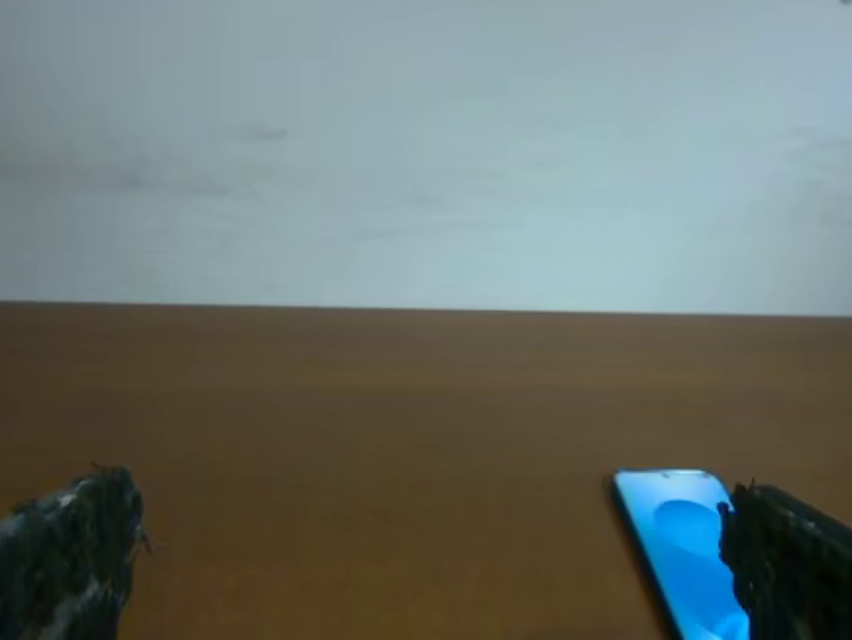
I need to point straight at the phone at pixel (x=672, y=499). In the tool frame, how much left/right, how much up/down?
Right 146 mm, then down 229 mm

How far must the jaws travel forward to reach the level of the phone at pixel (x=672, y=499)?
About 235 mm

